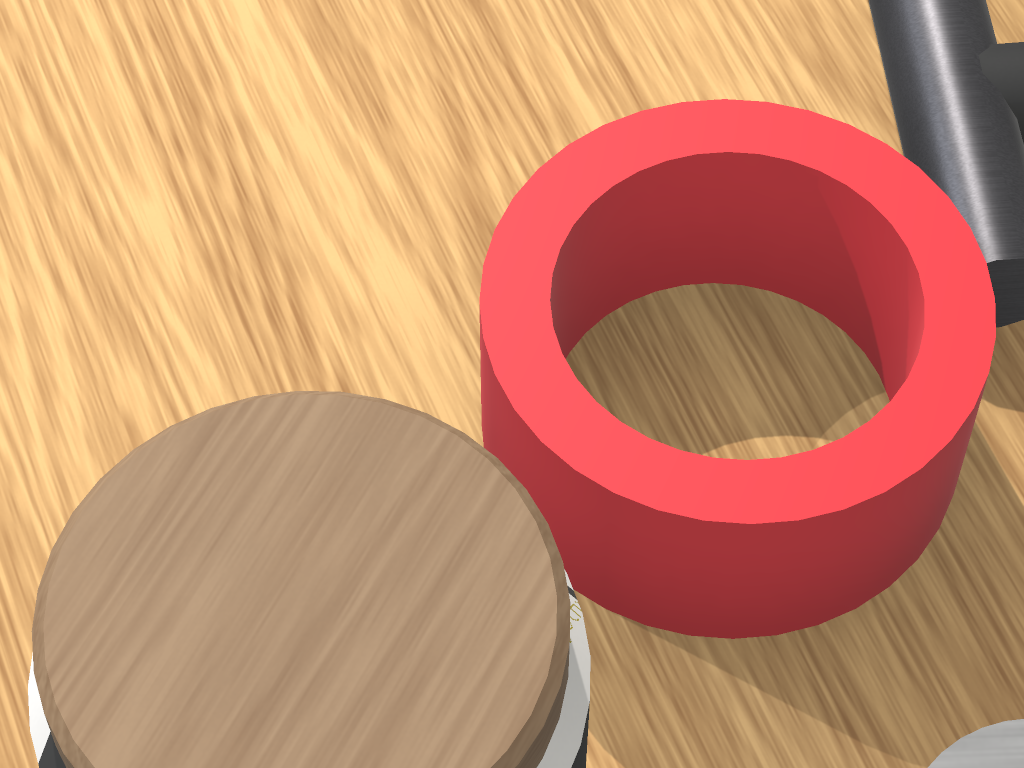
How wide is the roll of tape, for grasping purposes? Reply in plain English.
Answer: Best guess: 0.102 meters.
